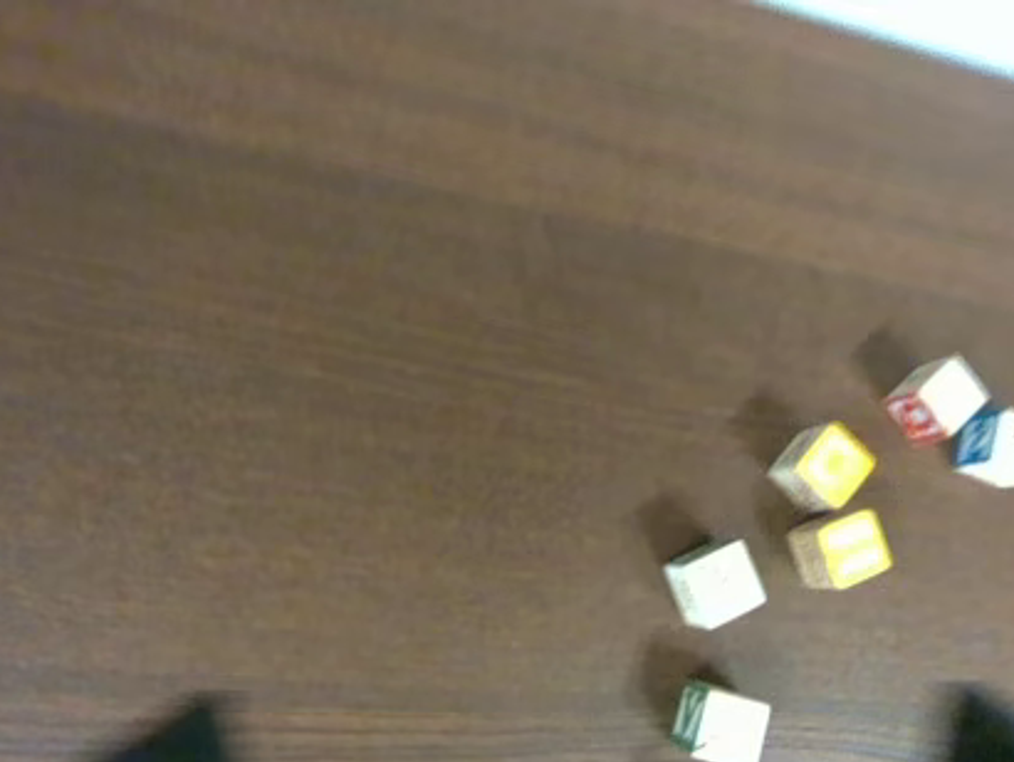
the cream cube at pixel x=720, y=726, width
(in cm)
4

How much distance separates the camera from the cream cube at pixel x=720, y=726? (in cm)
35

